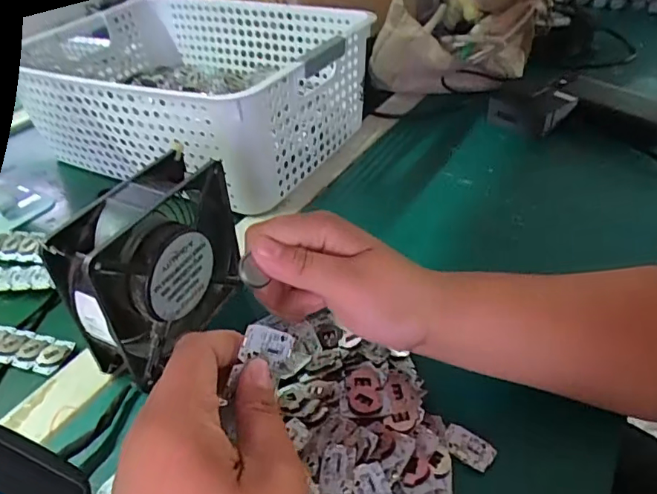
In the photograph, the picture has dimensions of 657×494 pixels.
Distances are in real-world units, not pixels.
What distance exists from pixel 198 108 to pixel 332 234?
21.8 centimetres

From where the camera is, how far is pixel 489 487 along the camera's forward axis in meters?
0.292

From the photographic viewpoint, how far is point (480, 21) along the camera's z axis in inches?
24.79

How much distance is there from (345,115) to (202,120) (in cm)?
19.9

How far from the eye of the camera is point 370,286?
25.9 centimetres

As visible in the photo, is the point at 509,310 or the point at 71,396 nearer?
the point at 509,310

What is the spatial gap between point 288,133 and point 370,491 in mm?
326

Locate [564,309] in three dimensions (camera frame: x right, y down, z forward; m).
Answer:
(0.135, 0.036, 0.296)

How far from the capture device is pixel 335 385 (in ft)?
1.027

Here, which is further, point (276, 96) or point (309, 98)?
point (309, 98)

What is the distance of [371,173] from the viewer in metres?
0.567

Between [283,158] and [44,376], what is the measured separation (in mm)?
267

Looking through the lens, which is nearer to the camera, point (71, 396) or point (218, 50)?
point (71, 396)

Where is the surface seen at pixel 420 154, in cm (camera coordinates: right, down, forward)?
(10.4, -10.5, 58.6)

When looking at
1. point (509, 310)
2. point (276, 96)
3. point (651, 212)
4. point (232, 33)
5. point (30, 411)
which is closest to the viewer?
point (509, 310)

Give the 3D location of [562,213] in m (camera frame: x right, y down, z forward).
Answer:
(0.221, -0.031, 0.487)

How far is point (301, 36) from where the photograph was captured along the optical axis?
0.638 m

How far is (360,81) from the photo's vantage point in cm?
58.3

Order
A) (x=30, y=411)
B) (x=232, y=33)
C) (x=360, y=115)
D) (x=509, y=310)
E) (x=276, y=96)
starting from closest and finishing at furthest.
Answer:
(x=509, y=310)
(x=30, y=411)
(x=276, y=96)
(x=360, y=115)
(x=232, y=33)

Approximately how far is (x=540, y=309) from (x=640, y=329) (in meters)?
0.056

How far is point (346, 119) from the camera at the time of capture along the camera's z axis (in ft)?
1.926

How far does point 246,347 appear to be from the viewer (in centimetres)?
22.6

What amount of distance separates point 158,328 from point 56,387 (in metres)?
0.087
